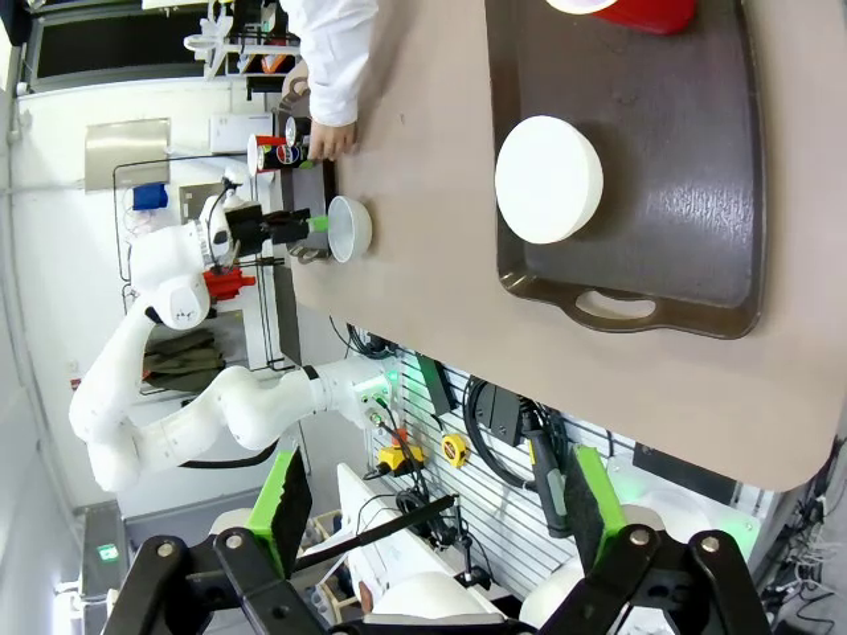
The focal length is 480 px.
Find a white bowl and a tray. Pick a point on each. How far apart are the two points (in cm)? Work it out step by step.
White bowl: pixel (351, 230), depth ≈ 78.7 cm
Tray: pixel (666, 106), depth ≈ 32.9 cm
Offset across the image ≈ 32.1 cm
Depth offset = 78.7 - 32.9 = 45.8 cm
Distance = sqrt(offset across the image^2 + depth offset^2) = sqrt(32.1^2 + 45.8^2) = 55.9 cm
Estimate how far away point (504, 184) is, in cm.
43.3
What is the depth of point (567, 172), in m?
0.371
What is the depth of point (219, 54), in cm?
255.1
